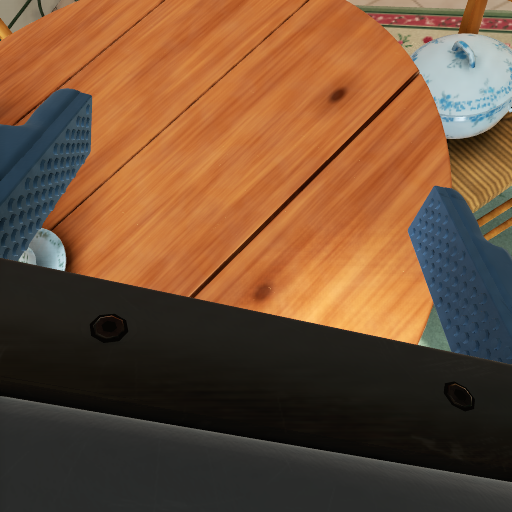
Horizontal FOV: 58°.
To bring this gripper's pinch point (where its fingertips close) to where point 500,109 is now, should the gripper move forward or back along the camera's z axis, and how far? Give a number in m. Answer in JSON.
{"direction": "forward", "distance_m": 0.694}

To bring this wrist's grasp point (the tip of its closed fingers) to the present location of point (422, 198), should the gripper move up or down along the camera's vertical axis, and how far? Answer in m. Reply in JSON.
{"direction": "up", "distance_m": 0.046}

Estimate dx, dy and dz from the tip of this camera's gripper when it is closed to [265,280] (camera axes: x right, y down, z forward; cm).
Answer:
(1.0, 6.0, 44.0)

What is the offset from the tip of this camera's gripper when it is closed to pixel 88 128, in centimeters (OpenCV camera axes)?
(-5.4, -1.0, -1.0)

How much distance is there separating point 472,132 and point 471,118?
0.138 ft

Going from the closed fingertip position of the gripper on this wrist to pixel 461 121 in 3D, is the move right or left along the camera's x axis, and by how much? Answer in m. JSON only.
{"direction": "right", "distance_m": 0.380}

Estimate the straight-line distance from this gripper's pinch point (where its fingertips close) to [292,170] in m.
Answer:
0.518

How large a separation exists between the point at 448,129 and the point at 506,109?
10.7 cm

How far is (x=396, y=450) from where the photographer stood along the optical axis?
0.187 ft

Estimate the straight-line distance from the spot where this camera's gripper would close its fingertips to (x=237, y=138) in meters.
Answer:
0.579

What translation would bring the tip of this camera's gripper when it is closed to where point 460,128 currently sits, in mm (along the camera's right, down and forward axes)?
(383, -212, 713)

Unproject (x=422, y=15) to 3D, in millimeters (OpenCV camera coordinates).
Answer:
(641, -925, 1758)

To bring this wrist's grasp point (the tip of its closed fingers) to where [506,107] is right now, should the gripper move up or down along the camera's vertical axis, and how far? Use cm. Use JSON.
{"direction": "up", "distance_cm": 24.7}

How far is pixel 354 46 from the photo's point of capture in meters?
0.736

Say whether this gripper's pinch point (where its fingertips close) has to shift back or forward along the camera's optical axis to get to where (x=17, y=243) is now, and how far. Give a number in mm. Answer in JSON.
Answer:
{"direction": "back", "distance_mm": 46}

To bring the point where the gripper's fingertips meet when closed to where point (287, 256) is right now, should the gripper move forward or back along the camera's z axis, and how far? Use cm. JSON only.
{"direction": "forward", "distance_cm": 44.8}

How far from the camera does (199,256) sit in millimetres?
629

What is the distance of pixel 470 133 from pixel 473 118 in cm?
4.3

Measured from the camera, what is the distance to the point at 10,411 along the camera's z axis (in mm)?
48

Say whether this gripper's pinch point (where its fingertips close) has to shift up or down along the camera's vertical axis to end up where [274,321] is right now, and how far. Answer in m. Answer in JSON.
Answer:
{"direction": "down", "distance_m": 0.039}
